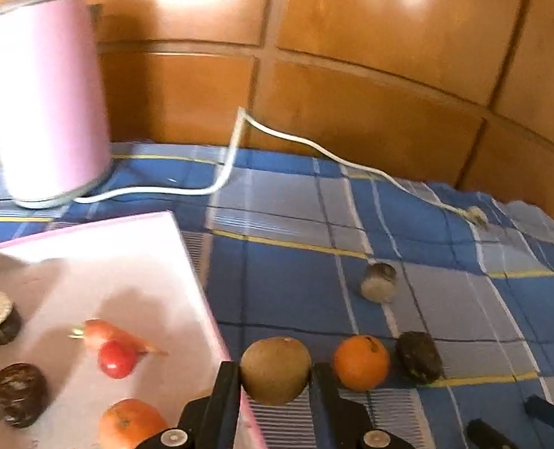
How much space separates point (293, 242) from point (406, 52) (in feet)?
1.142

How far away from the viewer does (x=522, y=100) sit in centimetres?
48.1

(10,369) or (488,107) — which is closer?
(10,369)

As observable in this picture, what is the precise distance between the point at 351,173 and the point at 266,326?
11.66 inches

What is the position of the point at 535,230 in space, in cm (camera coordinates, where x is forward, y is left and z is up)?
(53.9, -50.0, 1.0)

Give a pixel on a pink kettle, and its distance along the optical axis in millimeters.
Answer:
(42, 97), 277 millimeters

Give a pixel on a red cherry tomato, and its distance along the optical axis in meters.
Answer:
[116,359], 0.187 meters

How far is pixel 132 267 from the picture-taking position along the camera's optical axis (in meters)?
0.281

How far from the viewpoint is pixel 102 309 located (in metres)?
0.239

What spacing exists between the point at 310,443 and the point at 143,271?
19.2 centimetres

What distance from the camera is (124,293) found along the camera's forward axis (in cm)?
25.6

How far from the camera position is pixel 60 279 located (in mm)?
255

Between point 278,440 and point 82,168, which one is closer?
point 278,440

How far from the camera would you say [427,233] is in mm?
423

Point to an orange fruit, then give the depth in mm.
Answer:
(129, 423), 143 mm

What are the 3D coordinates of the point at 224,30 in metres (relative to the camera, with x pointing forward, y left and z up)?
(0.432, 0.071, 0.278)

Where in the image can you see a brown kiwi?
(276, 370)

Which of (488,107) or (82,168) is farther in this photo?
(488,107)

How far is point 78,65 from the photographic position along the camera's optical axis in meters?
0.293

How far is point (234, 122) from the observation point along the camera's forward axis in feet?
1.673

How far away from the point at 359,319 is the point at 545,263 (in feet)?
1.368
